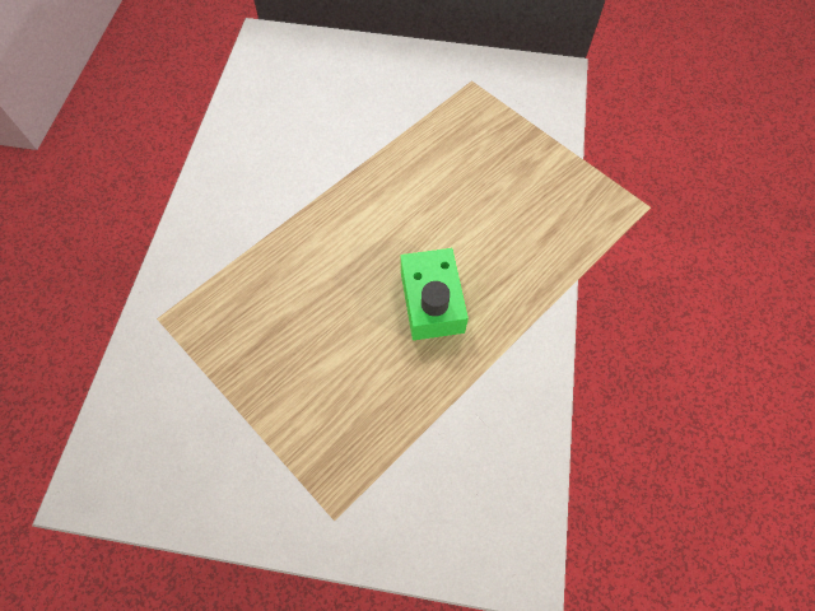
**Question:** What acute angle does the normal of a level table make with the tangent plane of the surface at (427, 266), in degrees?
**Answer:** 89

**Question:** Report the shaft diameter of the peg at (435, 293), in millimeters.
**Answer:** 31

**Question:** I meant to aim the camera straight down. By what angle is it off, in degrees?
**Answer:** 26

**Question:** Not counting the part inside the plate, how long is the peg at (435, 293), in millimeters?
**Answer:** 26

